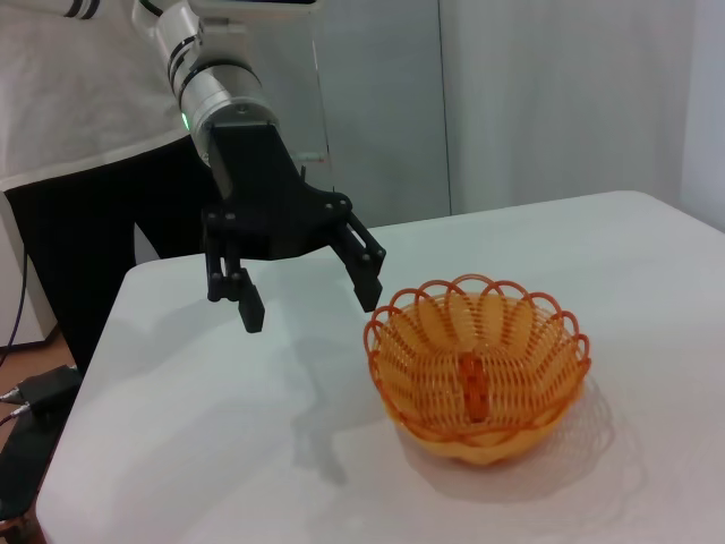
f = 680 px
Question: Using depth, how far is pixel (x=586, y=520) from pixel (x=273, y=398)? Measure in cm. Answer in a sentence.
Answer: It's about 22.1 centimetres.

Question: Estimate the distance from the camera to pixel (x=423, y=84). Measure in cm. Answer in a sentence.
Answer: It's roughly 201.6 centimetres from the lens.

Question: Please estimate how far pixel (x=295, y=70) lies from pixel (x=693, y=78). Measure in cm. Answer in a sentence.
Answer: It's about 135.5 centimetres.

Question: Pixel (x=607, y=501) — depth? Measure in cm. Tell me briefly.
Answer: Maybe 36.8 centimetres.

